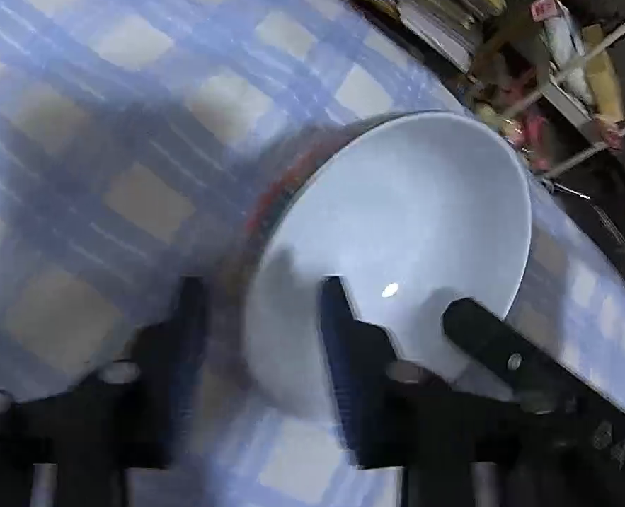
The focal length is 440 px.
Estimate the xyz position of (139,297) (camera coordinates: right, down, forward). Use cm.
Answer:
(-5.7, 1.6, 13.6)

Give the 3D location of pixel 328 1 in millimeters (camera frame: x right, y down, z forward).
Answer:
(13, -149, 230)

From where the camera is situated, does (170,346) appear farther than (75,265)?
No

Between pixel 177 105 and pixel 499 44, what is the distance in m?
0.82

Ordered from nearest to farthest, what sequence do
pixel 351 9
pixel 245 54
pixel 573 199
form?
pixel 245 54, pixel 351 9, pixel 573 199

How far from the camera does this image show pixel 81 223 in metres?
0.13

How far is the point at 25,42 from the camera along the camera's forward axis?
0.435 feet

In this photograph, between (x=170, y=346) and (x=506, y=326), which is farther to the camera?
(x=506, y=326)

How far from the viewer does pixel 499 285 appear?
0.17 m

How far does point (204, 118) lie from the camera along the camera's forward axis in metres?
0.16

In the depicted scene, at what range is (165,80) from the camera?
0.519 ft

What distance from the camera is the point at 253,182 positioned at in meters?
0.17

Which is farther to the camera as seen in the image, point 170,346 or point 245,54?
point 245,54

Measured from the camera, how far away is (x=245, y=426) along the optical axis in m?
0.14

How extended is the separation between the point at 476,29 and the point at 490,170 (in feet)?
2.65

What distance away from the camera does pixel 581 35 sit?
0.60m

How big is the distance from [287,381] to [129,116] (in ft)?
0.37

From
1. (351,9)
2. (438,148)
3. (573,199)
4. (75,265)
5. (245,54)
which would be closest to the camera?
(75,265)

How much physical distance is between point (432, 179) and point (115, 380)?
0.417ft

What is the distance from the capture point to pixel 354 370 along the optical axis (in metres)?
0.09

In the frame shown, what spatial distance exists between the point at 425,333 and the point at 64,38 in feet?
0.63

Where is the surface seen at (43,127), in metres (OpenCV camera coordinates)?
(-0.096, -0.042, 0.130)

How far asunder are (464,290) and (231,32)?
6.09 inches
